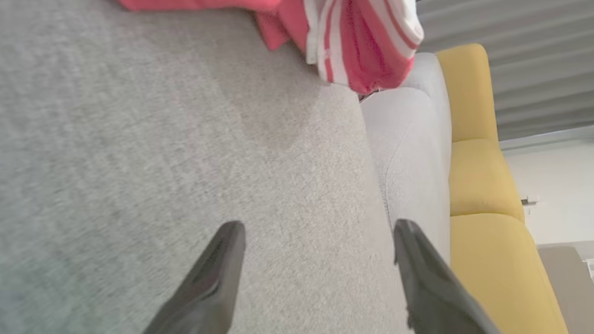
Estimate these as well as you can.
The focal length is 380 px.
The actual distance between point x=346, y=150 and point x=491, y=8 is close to 349 cm.
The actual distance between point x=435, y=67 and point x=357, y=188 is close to 205 cm.
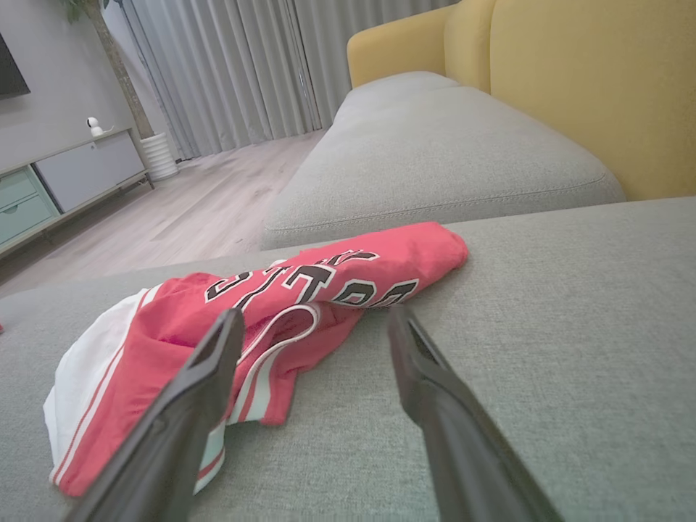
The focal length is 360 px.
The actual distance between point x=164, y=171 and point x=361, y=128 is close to 271 cm.
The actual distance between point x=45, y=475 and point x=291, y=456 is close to 15 cm.
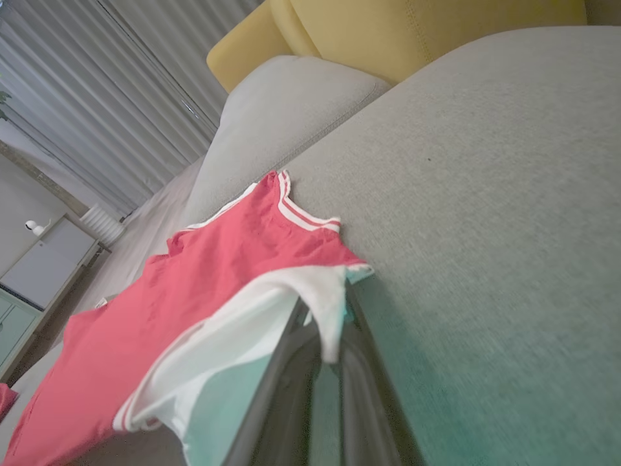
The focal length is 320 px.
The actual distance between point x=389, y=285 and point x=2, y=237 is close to 338 cm.
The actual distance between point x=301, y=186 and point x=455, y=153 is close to 16 cm.
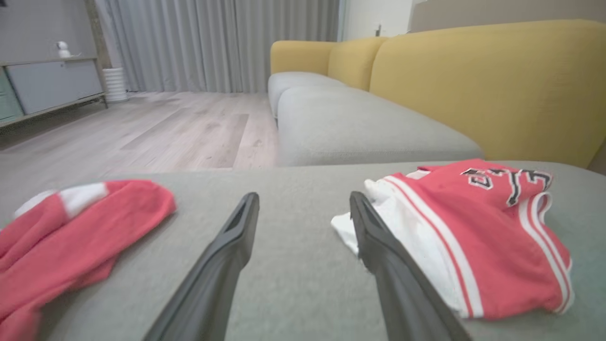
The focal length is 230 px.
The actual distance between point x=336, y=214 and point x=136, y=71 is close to 395 cm.
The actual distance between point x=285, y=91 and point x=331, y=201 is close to 130 cm.
